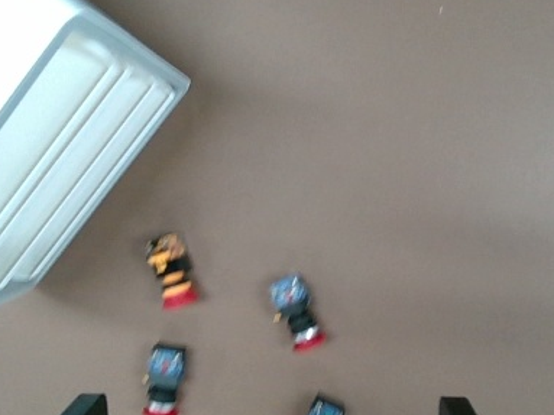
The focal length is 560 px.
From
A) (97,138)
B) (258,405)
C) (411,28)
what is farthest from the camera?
(258,405)

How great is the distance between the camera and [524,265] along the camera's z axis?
0.59 metres

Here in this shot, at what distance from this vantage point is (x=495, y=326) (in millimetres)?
600

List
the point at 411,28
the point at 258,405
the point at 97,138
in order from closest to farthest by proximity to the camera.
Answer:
1. the point at 97,138
2. the point at 411,28
3. the point at 258,405

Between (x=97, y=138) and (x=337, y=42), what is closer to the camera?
(x=97, y=138)

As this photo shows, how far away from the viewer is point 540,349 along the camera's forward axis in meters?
0.60

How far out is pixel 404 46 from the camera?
587 millimetres

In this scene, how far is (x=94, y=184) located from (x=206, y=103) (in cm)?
14.2

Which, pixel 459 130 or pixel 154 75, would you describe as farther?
pixel 459 130

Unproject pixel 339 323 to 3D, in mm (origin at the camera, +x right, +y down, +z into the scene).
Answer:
(69, 127, 611)

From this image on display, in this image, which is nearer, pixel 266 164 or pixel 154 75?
pixel 154 75

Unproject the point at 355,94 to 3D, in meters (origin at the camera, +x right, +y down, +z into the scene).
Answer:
(0.083, -0.120, 0.593)

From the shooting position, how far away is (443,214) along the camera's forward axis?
59.6cm

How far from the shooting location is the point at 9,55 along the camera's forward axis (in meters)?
0.32

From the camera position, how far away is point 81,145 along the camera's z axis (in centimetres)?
48.2

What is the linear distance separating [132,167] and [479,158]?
1.224 ft

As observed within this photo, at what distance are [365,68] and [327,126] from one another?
0.07m

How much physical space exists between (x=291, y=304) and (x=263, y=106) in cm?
21.1

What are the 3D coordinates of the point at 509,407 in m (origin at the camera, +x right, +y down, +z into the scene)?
(0.260, 0.223, 0.605)

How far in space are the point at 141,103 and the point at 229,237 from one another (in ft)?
0.56

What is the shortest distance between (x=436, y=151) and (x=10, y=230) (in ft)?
1.37

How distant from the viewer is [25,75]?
32.0 centimetres

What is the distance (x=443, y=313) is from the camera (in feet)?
1.98
